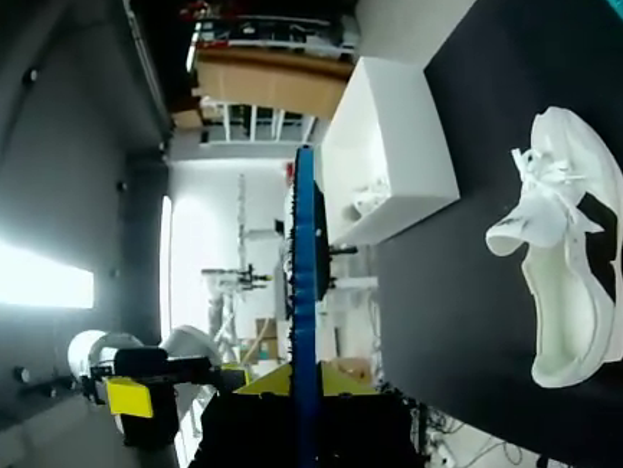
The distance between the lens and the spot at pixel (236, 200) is 187.0 inches.
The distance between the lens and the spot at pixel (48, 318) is 86.7 inches.
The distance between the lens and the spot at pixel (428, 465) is 60.4 inches.
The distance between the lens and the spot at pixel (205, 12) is 100.9 inches.
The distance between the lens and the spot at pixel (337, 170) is 34.2 inches.
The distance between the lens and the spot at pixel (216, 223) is 182.1 inches.
